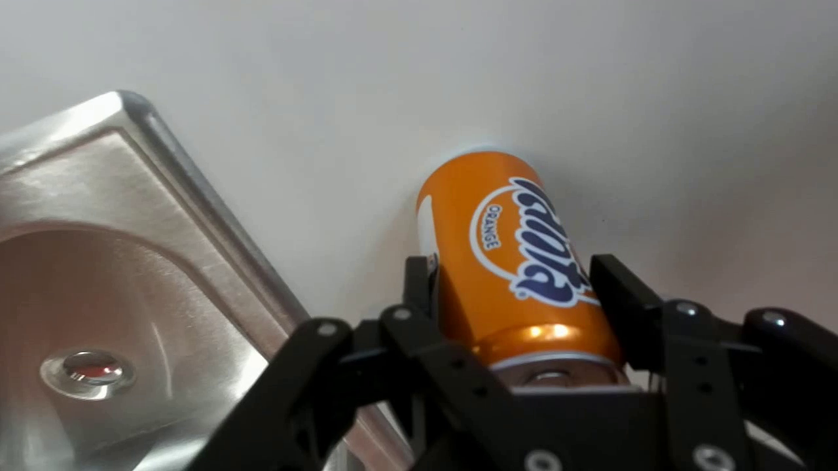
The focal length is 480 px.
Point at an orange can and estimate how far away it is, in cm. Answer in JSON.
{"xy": [519, 305], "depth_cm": 13.3}
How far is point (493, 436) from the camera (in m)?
0.075
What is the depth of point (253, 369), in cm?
40.2
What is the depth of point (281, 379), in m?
0.099
